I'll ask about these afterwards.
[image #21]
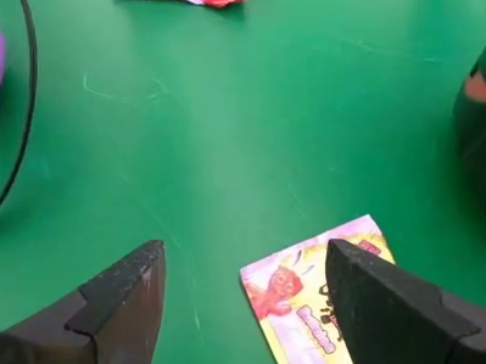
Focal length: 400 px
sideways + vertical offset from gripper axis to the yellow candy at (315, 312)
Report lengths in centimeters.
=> Shift 4.3 centimeters to the right and 7.0 centimeters down.
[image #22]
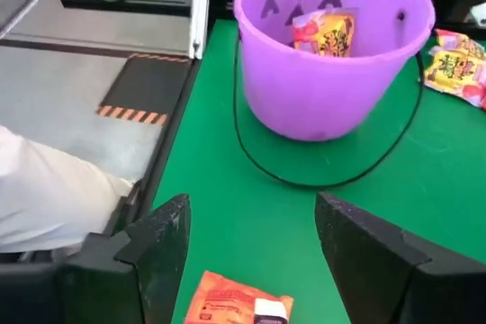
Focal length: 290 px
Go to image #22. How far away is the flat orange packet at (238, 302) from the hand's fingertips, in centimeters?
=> 15.0 centimeters.
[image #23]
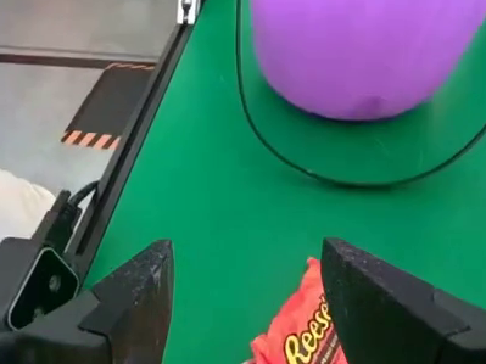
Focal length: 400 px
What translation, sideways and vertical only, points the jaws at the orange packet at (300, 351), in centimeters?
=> 3.3 centimeters to the right and 8.0 centimeters down, then it's aligned.
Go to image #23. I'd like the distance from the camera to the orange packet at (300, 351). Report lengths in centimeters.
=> Looks like 18.7 centimeters.
